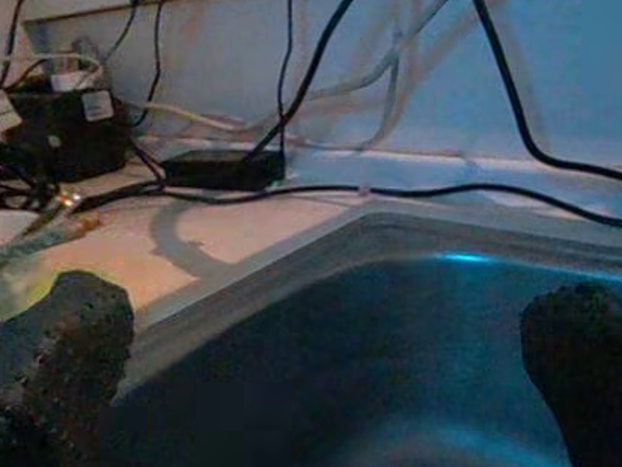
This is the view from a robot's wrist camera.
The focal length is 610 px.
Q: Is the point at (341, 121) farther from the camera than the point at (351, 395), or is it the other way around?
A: point at (341, 121)
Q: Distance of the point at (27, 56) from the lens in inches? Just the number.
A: 32.3
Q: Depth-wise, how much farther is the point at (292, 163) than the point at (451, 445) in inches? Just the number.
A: 6.9
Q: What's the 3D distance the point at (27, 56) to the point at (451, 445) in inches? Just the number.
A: 29.0
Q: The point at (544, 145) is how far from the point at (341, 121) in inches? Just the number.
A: 7.6
